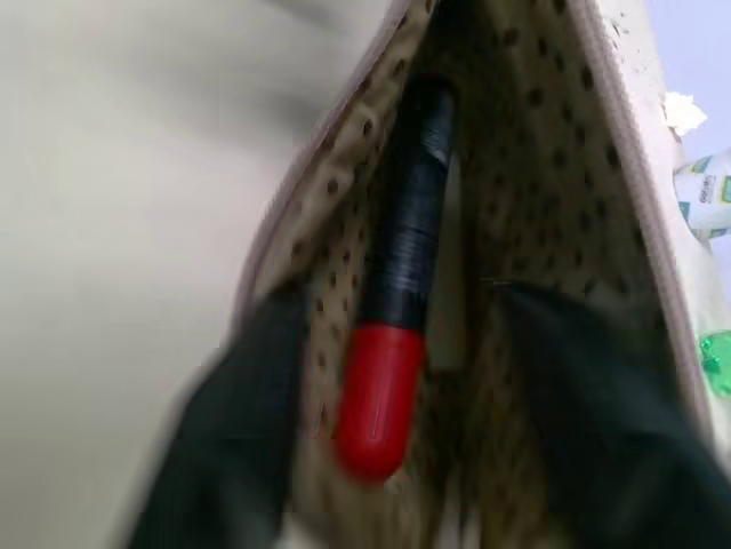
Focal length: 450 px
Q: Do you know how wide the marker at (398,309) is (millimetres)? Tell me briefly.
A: From the image, the width of the marker at (398,309) is estimated at 22 millimetres.
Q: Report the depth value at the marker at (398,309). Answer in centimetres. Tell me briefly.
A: The estimated depth of the marker at (398,309) from the camera is 14 centimetres.
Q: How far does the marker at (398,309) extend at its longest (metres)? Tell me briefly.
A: In real life, the marker at (398,309) is about 0.12 metres long.
